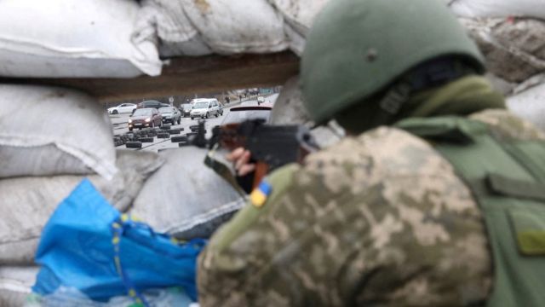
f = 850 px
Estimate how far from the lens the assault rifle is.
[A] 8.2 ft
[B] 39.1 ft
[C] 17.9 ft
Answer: A
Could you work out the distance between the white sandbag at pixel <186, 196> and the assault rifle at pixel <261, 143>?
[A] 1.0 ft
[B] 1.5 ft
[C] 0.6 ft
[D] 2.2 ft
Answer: D
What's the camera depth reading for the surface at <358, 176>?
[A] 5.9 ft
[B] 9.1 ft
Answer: A
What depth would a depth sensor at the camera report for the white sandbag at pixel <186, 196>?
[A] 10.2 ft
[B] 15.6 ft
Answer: A
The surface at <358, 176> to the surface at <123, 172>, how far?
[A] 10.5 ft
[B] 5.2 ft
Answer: B
